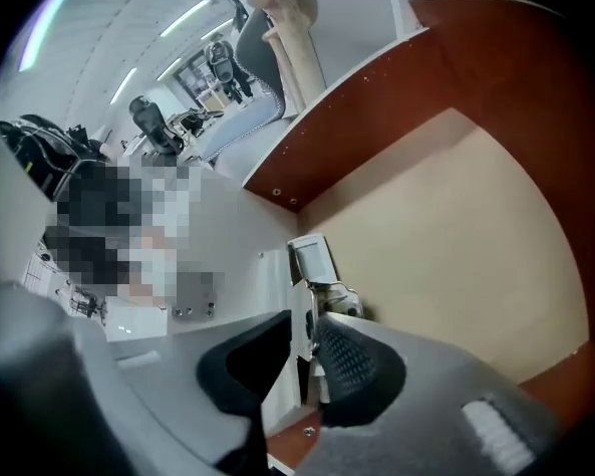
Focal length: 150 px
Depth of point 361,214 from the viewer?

Around 16.5 cm.

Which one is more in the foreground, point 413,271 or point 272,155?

Point 413,271.

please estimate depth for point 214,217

Around 15.4 cm.

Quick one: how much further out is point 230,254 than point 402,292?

Around 3.7 cm.

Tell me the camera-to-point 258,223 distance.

Around 19.3 cm.

